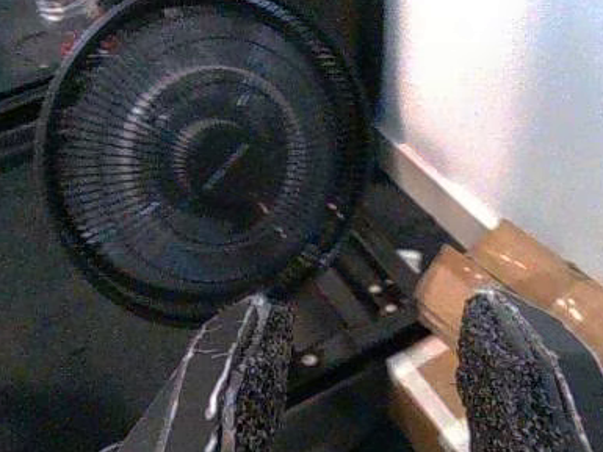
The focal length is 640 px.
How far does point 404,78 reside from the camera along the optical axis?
105.0cm

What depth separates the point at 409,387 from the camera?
0.788 m

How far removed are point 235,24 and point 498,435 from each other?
0.578 m

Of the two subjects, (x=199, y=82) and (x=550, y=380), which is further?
(x=199, y=82)

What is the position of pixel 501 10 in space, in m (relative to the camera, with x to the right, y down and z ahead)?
(0.246, -0.265, 0.793)

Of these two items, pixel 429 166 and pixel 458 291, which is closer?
pixel 458 291

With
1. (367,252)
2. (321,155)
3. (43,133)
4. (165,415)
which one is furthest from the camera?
(367,252)

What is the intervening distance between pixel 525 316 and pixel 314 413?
0.851 metres

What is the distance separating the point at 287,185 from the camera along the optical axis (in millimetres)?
677

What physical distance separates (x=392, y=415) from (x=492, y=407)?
2.763 feet

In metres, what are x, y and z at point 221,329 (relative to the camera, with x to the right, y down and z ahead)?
(-0.012, 0.015, 0.094)

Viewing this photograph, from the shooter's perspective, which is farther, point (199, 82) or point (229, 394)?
point (199, 82)

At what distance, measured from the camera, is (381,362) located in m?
0.851

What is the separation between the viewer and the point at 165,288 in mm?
636

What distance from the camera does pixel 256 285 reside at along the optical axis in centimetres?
68.9

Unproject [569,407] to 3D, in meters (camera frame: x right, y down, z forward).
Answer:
(0.031, 0.021, 0.074)

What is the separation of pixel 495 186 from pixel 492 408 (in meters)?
0.905

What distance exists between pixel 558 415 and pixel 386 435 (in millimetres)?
861

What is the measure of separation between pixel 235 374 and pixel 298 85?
0.595 m

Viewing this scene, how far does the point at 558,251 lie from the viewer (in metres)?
0.892

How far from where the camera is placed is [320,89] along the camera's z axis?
26.32 inches

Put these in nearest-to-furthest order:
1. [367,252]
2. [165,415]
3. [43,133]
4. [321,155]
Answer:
1. [165,415]
2. [43,133]
3. [321,155]
4. [367,252]

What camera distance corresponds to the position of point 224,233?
65.7 cm
